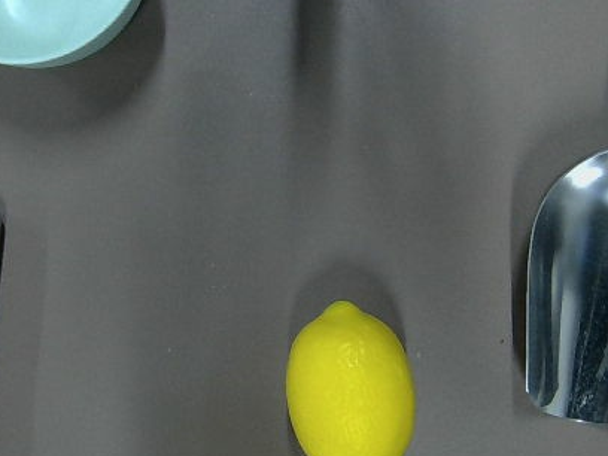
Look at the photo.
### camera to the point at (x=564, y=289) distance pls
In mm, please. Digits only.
361

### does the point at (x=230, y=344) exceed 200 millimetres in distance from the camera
yes

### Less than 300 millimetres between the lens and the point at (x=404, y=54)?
no

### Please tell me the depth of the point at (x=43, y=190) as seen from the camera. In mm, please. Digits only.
400

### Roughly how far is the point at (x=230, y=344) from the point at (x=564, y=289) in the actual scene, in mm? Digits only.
180

